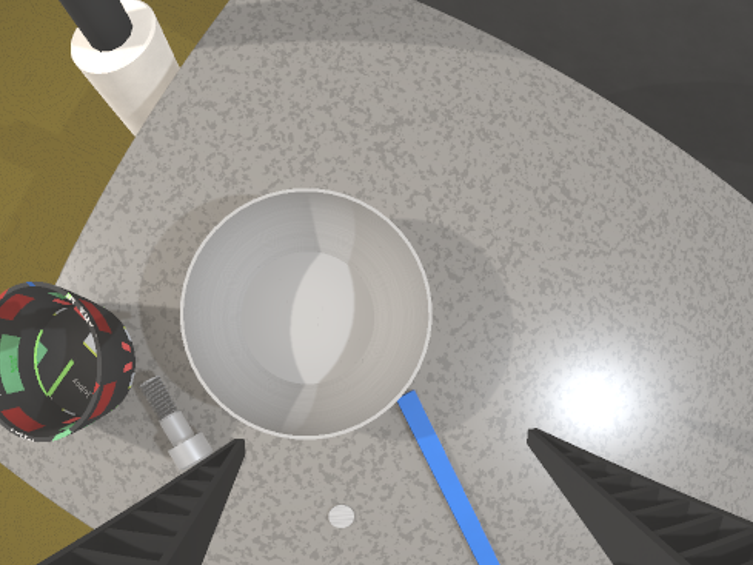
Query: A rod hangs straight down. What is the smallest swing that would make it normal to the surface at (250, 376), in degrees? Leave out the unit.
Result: 54
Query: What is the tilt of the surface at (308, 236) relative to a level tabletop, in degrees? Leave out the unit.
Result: 54
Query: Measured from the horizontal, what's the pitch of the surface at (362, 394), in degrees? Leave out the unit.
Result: 61
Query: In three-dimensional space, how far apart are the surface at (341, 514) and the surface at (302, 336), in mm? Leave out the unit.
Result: 147
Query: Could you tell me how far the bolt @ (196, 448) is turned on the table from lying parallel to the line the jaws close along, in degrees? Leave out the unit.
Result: 59
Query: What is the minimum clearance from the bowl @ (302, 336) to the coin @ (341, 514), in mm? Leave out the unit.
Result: 84
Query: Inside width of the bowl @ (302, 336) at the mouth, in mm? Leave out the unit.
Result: 163
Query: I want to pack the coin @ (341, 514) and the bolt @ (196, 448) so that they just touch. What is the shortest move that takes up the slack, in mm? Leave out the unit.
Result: 104
